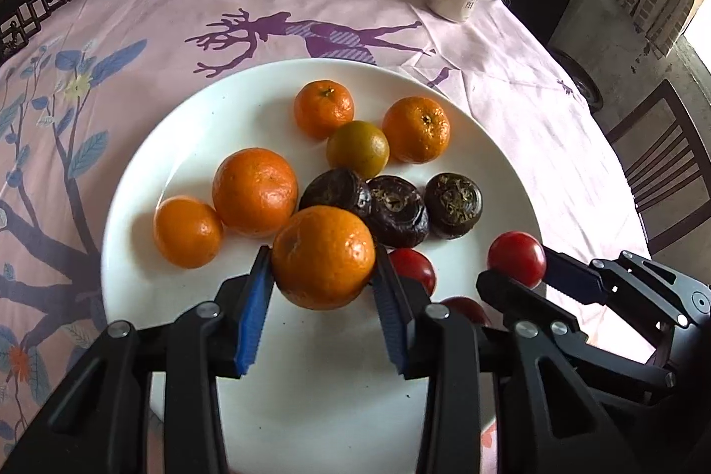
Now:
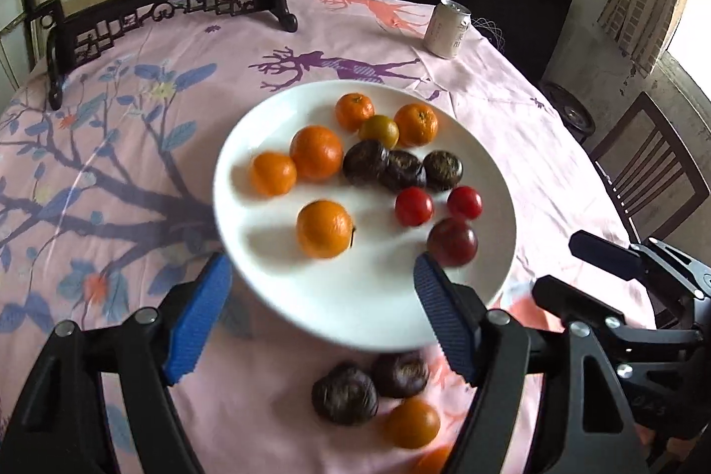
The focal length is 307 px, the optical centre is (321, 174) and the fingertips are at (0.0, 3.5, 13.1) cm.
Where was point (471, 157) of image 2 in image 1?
[491, 178]
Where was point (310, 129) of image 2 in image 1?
[242, 157]
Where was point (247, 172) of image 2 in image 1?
[151, 226]
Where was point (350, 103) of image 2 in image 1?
[315, 99]
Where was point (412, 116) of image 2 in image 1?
[412, 120]
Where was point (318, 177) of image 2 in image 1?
[256, 233]
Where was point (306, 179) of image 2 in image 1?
[239, 236]
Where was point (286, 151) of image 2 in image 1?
[208, 193]
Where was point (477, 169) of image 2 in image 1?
[502, 199]
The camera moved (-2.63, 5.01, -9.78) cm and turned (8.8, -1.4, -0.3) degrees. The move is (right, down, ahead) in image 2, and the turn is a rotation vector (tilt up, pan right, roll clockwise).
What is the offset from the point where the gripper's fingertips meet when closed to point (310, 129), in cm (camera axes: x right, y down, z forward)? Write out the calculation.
Same point in image 1: (242, 157)
Lens distortion: small
Corrected for the turn = (242, 157) rotated by (-8.8, 1.4, 0.3) degrees = (250, 204)
Disparity in y = 204 − 129 = 75 px
Pixels from centre = 204 − 174 = 30 px
Depth = (focal length × move down − pixels from centre × move ahead) / disparity = (307 × 5.01 − 30 × (-9.78)) / 75 = (1538.07 − (-293.4)) / 75 = 1831.47 / 75 = 24.4 cm
Right of the camera = (x − centre x) × depth / focal length = (310 − 321) × 24.4 / 307 = -0.9 cm
Down from the camera = (y − centre y) × depth / focal length = (129 − 174) × 24.4 / 307 = -3.6 cm
Offset = (right, down, depth) − fingertips = (-0.9, -3.6, 24.4) − (0.0, 3.5, 13.1) = (-0.9, -7.1, 11.3) cm
Between the fingers? no
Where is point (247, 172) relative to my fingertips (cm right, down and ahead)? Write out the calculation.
Same point in image 1: (151, 226)
Lens distortion: noticeable, but triangulation still works here
Corrected for the turn = (151, 226) rotated by (-8.8, 1.4, 0.3) degrees = (154, 274)
Disparity in y = 274 − 172 = 102 px
Pixels from centre = 274 − 174 = 100 px
Depth = (focal length × move down − pixels from centre × move ahead) / disparity = (307 × 5.01 − 100 × (-9.78)) / 102 = (1538.07 − (-978)) / 102 = 2516.07 / 102 = 24.7 cm
Right of the camera = (x − centre x) × depth / focal length = (247 − 321) × 24.7 / 307 = -6.0 cm
Down from the camera = (y − centre y) × depth / focal length = (172 − 174) × 24.7 / 307 = -0.2 cm
Offset = (right, down, depth) − fingertips = (-6.0, -0.2, 24.7) − (0.0, 3.5, 13.1) = (-6.0, -3.7, 11.6) cm
Between the fingers? no
